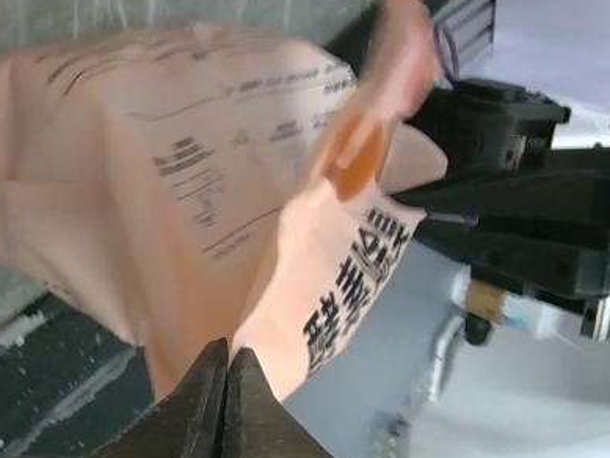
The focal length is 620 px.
(1) Pixel 160,452 vs pixel 405,223, which is nearer the lens?
Solution: pixel 160,452
(2) In this picture, how far from the camera is pixel 574,157? (in centimeters) Leave out the unit.
Solution: 27.4
(3) does pixel 488,57 exceed 200 centimeters in distance from the camera
Return a boolean.
Solution: False
(4) Looking at this photo, what's the depth of pixel 50,316? (in centimeters) Leave out the unit.
Solution: 31.8
(5) What's the distance from my viewpoint to pixel 513,323? (in centimeters) Leave out the unit.
Solution: 89.1
(6) Quick one: depth of pixel 14,290? (in centimeters) Leave out the unit.
Solution: 29.6
